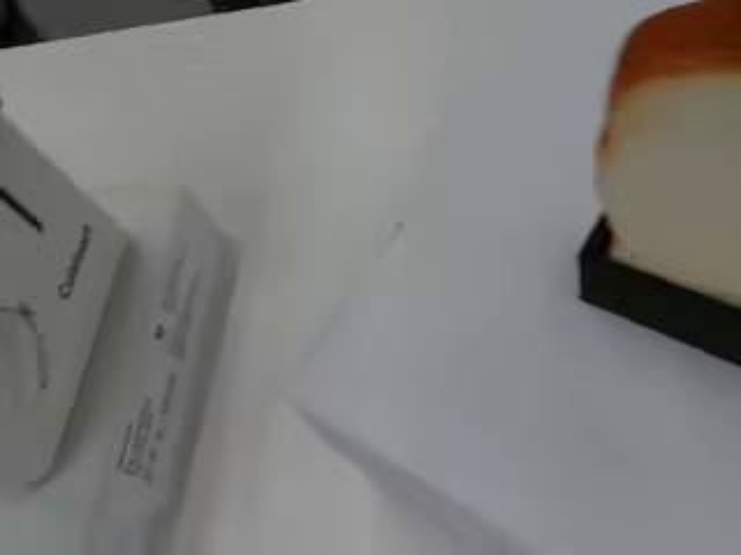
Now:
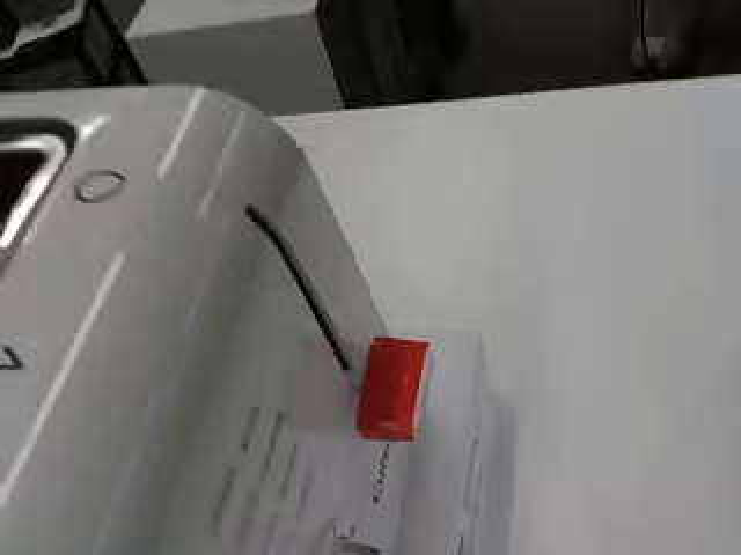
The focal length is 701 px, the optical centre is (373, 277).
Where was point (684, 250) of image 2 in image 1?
[393, 126]
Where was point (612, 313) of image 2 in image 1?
[332, 180]
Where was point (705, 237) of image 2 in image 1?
[411, 114]
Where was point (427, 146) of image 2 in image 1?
[210, 53]
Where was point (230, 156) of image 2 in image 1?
out of view
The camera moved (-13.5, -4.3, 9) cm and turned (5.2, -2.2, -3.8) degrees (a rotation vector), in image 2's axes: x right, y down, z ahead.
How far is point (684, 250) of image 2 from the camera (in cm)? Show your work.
In image 1: (393, 126)
Lens distortion: small
Corrected for the turn = (393, 126) rotated by (-5.2, 2.2, 3.8) degrees = (427, 194)
Shift in x = 427 − 684 = -257 px
Pixels from centre = 427 − 373 = 54 px
Depth = (focal length × move right − pixels from centre × move ahead) / shift = (701 × (-13.5) − 54 × 9) / (-257) = (-9463.5 − 486) / (-257) = -9949.5 / (-257) = 38.7 cm
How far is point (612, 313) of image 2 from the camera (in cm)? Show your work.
In image 1: (332, 180)
Lens distortion: small
Corrected for the turn = (332, 180) rotated by (-5.2, 2.2, 3.8) degrees = (364, 243)
Shift in x = 364 − 612 = -248 px
Pixels from centre = 364 − 373 = -9 px
Depth = (focal length × move right − pixels from centre × move ahead) / shift = (701 × (-13.5) − (-9) × 9) / (-248) = (-9463.5 − (-81)) / (-248) = -9382.5 / (-248) = 37.8 cm
